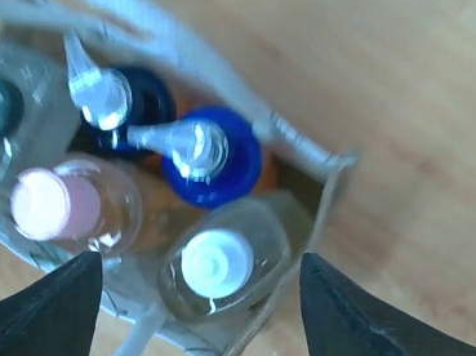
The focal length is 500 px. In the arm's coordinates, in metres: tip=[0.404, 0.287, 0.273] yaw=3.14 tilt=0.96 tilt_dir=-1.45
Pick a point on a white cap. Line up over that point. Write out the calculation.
White cap: pixel (217, 259)
Spot straight below the gripper: (235, 257)
Offset right in the image ~ -0.007 m
Offset up in the image ~ -0.001 m
Image right, in the arm's axes = (cos(yaw), sin(yaw)) = (cos(3.14), sin(3.14)) = (-1.000, 0.002)
Image up, in the arm's axes = (-sin(yaw), cos(yaw)) = (-0.002, -1.000)
Move = offset right * image right + offset up * image up = -0.007 * (-1.000, 0.002) + (-0.001) * (-0.002, -1.000) = (0.007, 0.001) m
New position = tip + move = (0.404, 0.287) + (0.007, 0.001) = (0.411, 0.288) m
Distance to move = sqrt(0.007**2 + 0.001**2) = 0.007 m
Lined up already (within 0.02 m)? 0.007 < 0.02, so yes
